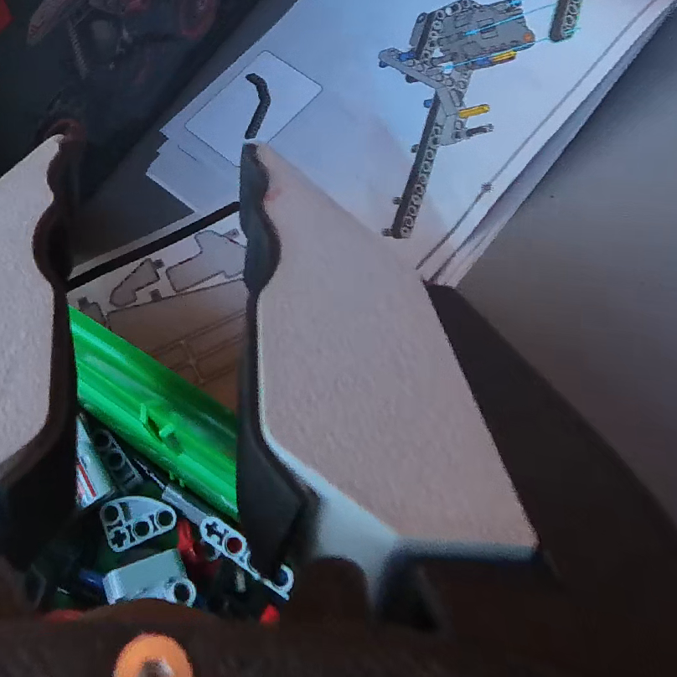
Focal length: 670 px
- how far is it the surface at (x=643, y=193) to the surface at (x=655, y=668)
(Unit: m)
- 0.250 m
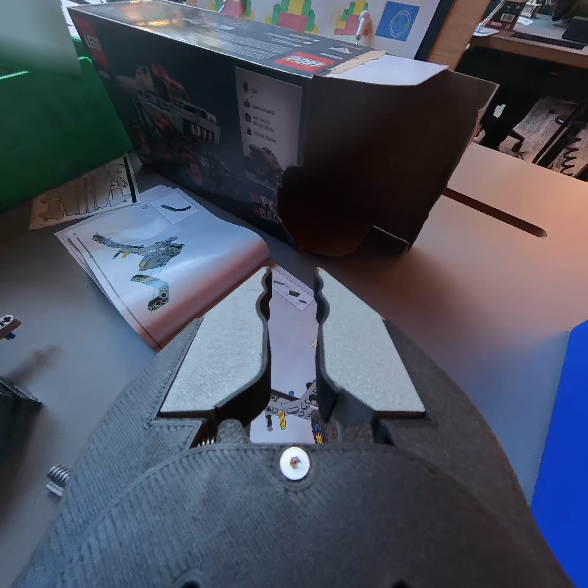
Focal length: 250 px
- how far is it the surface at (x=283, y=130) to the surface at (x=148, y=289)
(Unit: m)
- 0.155 m
